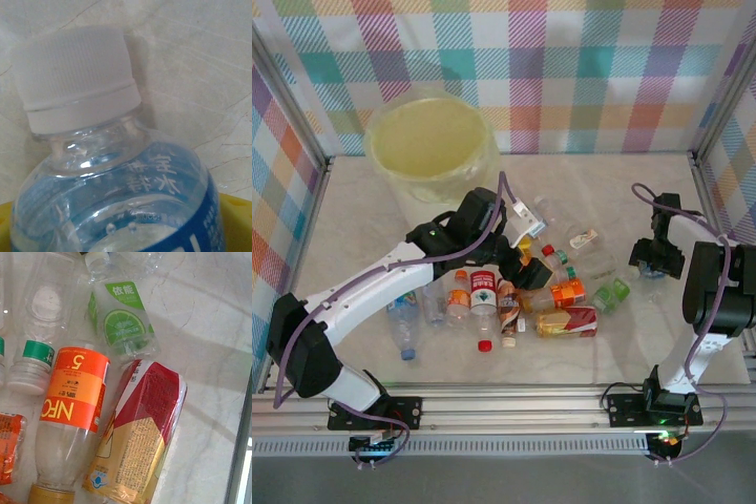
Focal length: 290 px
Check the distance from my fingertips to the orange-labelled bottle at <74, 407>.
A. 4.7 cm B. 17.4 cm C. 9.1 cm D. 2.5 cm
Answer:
B.
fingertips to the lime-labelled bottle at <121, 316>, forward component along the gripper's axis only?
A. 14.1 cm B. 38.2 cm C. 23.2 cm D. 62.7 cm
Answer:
C.
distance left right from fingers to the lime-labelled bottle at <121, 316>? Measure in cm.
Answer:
Right: 1.3 cm.
